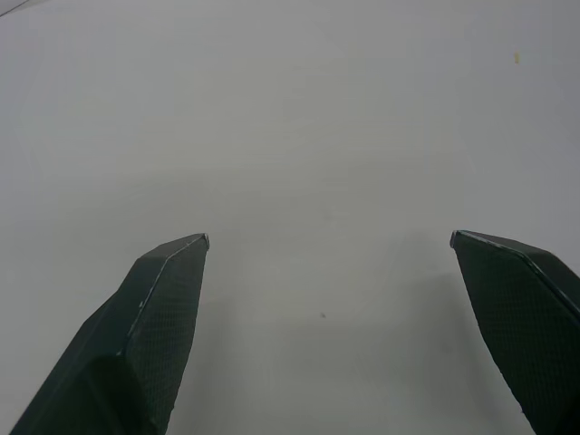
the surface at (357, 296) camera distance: 10.7 centimeters
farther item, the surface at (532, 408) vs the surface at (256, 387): the surface at (256, 387)
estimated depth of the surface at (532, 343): 6.8 centimeters
